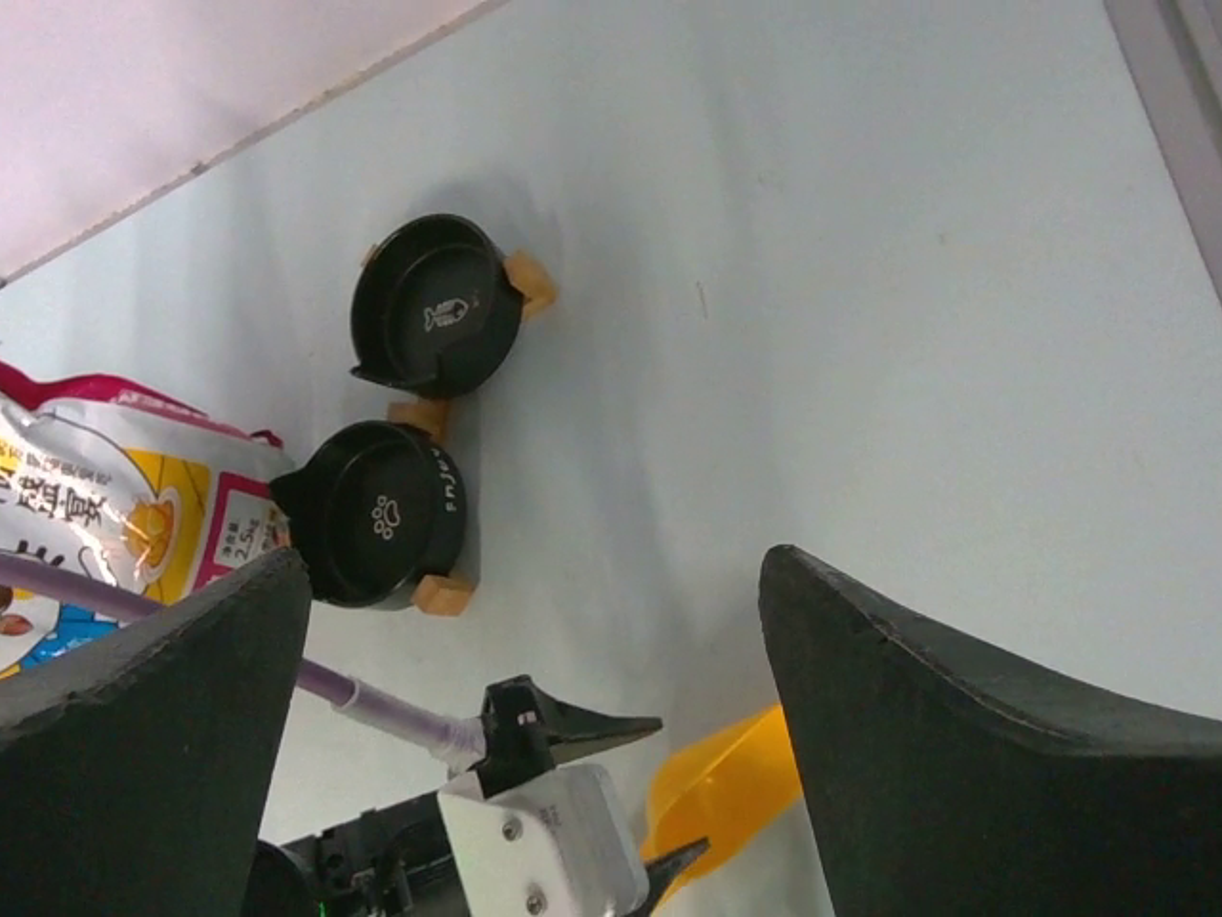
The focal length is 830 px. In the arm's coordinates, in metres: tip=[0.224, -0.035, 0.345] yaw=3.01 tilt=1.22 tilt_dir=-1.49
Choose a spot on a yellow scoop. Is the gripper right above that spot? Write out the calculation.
Yellow scoop: at (722, 791)
Spot straight below the gripper: (859, 644)
Offset right in the picture: about -0.066 m
Offset up in the picture: about -0.072 m
Picture right, in the arm's axes = (cos(yaw), sin(yaw)) = (cos(3.01), sin(3.01)) = (-0.991, 0.131)
Picture up, in the arm's axes = (-sin(yaw), cos(yaw)) = (-0.131, -0.991)
Move = offset right * picture right + offset up * picture up = -0.066 * (-0.991, 0.131) + (-0.072) * (-0.131, -0.991) = (0.075, 0.063) m
Target = tip + move = (0.224, -0.035) + (0.075, 0.063) = (0.299, 0.028) m
Distance to move = sqrt(0.075^2 + 0.063^2) = 0.098 m
Lined up (within 0.02 m)? 0.098 >= 0.02, so no
